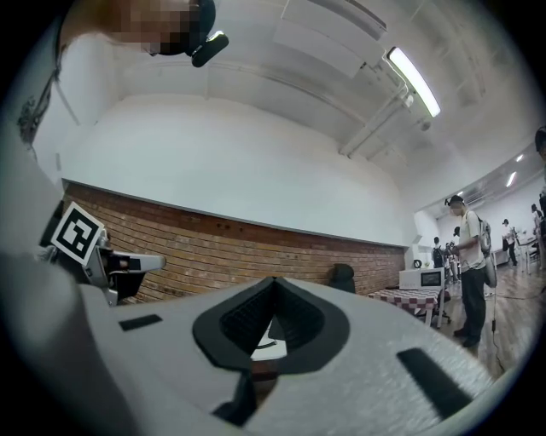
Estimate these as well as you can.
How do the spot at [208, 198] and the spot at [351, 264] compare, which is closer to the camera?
The spot at [208, 198]
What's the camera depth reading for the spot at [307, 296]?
Roughly 7.4 cm
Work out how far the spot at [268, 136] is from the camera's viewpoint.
Roughly 137.1 cm
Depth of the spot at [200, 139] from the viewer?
Roughly 108.8 cm
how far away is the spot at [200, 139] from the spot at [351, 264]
Roughly 212.3 cm
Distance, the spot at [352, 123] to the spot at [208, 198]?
Roughly 228.3 cm
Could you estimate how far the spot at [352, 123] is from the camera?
Roughly 157.9 cm
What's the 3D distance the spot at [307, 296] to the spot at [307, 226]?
Roughly 108.0 cm
